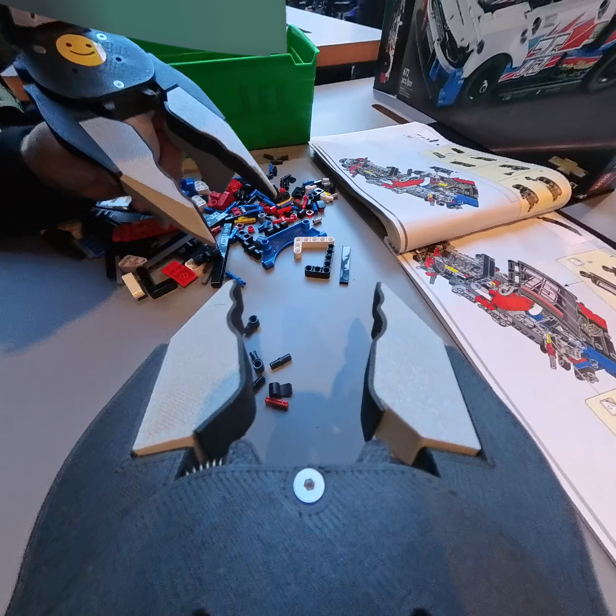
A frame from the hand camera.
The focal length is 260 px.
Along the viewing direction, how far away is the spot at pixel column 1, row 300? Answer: ~22.7 centimetres
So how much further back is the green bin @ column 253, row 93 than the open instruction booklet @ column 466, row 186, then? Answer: ~6.0 centimetres
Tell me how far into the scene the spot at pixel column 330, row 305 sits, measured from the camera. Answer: ~21.6 centimetres
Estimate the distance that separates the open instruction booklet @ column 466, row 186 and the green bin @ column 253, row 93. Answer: ~28.0 centimetres
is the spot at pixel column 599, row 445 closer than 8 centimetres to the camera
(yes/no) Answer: No
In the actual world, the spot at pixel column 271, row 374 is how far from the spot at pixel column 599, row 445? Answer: ~20.0 centimetres
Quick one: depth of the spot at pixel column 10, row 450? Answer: ~15.7 centimetres
